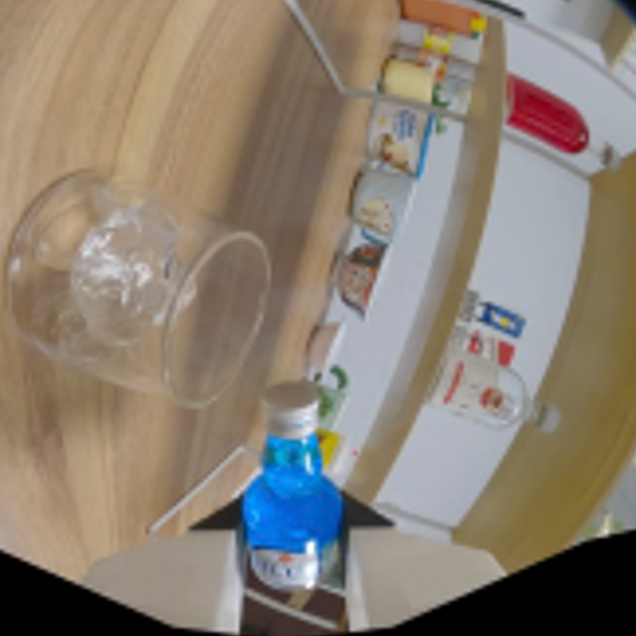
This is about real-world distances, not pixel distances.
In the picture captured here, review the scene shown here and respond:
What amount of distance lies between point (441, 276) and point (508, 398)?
3.12 inches

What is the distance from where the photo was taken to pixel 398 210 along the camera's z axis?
0.52 meters

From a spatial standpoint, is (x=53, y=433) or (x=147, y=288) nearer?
(x=147, y=288)

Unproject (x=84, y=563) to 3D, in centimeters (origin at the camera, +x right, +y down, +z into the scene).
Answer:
(-17.0, 18.6, 15.9)

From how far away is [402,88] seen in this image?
0.49 metres

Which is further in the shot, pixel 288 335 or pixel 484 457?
pixel 484 457

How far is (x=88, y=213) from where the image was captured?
0.285ft

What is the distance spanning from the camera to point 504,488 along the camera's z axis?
0.30m

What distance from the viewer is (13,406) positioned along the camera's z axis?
0.10 m

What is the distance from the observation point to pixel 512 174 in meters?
1.68

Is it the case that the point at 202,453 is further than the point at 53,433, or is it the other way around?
the point at 202,453

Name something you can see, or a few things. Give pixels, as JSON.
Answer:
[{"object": "silver cap", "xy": [292, 410]}, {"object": "red container", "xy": [547, 115]}, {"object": "wooden tabletop", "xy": [41, 88]}]

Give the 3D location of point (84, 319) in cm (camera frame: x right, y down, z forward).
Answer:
(-6.8, 0.0, 8.4)

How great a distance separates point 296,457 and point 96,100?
154mm

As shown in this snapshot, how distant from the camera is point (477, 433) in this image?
76.50 inches

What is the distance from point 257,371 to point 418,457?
6.590ft

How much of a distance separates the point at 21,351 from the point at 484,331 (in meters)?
2.09

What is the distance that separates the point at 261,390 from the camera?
44.2cm
